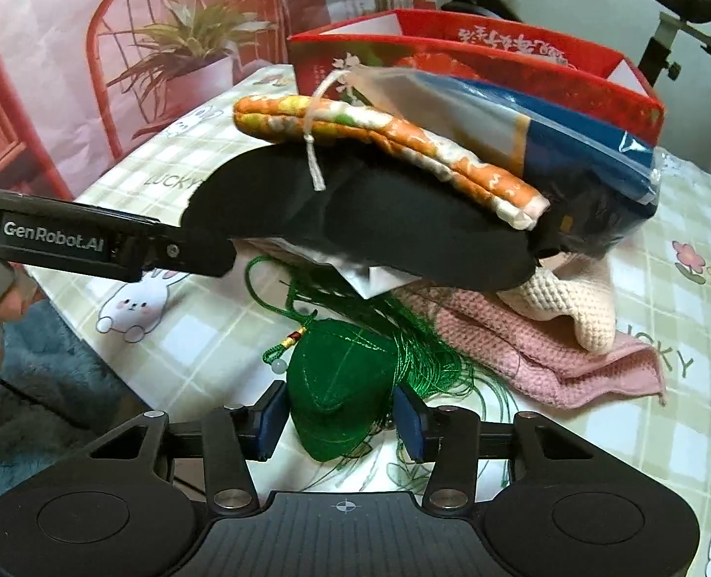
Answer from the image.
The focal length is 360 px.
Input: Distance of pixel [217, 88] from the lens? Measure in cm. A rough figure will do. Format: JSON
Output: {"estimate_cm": 59}
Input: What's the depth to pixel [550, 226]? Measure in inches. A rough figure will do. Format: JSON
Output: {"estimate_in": 7}
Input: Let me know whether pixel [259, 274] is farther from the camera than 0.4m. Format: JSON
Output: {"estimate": false}
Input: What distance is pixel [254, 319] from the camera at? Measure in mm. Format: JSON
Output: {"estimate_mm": 231}
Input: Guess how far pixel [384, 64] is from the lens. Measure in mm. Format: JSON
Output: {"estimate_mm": 244}
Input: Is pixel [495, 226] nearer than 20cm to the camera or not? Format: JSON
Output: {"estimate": true}
